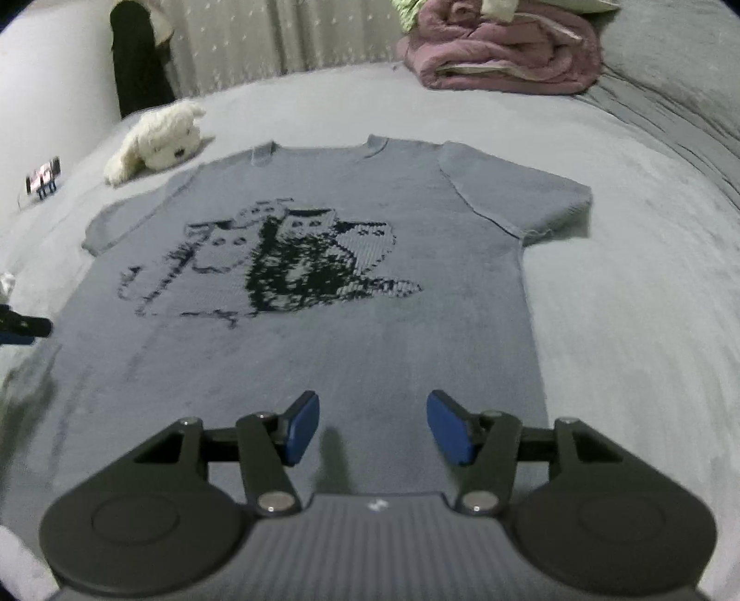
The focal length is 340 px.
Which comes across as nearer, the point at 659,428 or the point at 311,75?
the point at 659,428

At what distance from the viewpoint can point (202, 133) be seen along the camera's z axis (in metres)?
0.666

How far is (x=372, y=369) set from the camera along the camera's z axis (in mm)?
198

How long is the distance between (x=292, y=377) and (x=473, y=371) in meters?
0.107

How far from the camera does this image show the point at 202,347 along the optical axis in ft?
0.719

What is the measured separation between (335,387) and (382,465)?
2.11 inches

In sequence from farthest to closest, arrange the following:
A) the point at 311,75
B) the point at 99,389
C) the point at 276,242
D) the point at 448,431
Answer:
the point at 311,75, the point at 276,242, the point at 99,389, the point at 448,431

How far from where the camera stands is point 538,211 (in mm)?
289

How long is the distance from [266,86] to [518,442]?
1369 mm

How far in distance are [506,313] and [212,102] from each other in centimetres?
132.0

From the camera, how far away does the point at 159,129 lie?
0.467 metres

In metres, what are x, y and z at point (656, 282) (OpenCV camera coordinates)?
(0.249, -0.032, 0.232)

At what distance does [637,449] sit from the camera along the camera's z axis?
0.480ft

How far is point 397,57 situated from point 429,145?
7.069ft

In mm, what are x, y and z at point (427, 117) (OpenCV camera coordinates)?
(88, -360, 537)

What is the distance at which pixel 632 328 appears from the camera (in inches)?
8.04

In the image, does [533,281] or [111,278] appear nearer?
[533,281]

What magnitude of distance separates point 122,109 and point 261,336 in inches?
108.78

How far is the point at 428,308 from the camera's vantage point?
8.98 inches

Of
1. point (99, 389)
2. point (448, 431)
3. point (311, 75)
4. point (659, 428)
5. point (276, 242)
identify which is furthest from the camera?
point (311, 75)

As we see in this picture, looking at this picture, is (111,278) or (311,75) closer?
(111,278)

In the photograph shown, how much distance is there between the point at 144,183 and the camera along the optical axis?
488mm

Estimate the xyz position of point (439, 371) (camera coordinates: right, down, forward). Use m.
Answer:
(0.035, 0.031, 0.194)
